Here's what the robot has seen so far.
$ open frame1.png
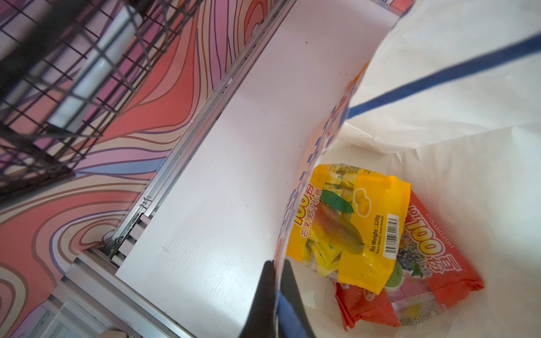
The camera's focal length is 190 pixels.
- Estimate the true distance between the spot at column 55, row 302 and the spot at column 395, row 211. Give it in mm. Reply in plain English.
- Roughly 516 mm in a straight line.
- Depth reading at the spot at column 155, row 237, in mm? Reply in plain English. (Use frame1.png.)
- Estimated at 323 mm.
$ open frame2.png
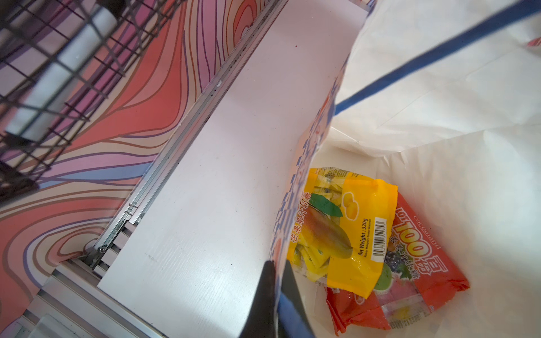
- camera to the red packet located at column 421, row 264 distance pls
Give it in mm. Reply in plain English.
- I'd estimate 227 mm.
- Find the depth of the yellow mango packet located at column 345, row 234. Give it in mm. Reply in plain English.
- 226 mm or so.
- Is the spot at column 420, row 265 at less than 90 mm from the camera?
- no
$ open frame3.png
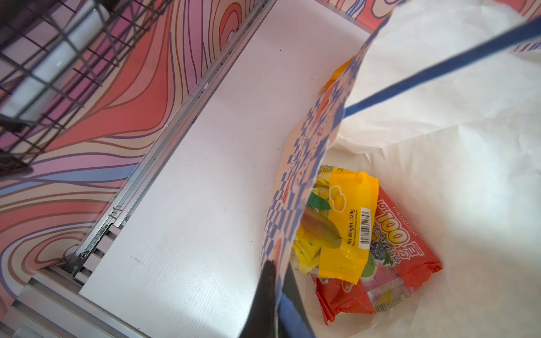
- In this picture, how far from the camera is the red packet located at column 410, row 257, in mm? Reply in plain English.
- Approximately 251 mm.
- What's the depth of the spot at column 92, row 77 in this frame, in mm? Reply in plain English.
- 228 mm.
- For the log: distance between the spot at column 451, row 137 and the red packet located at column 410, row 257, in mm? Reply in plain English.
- Looks like 157 mm.
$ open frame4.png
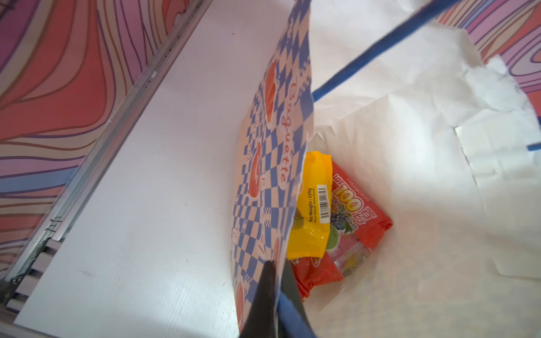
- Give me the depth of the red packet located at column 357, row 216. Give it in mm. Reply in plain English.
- Roughly 281 mm.
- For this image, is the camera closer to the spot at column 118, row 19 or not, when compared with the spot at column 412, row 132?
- no
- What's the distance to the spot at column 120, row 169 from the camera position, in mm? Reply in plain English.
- Close to 301 mm.
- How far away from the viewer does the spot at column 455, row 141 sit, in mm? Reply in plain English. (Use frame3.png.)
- The spot at column 455, row 141 sits about 179 mm away.
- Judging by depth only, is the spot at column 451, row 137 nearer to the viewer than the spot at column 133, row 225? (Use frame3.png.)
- yes
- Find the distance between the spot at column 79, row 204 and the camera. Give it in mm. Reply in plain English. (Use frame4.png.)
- Somewhere near 288 mm.
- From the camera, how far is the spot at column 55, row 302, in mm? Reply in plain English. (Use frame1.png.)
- Its depth is about 299 mm.
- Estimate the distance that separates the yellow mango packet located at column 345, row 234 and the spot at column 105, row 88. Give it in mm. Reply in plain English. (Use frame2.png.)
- Somewhere around 338 mm.
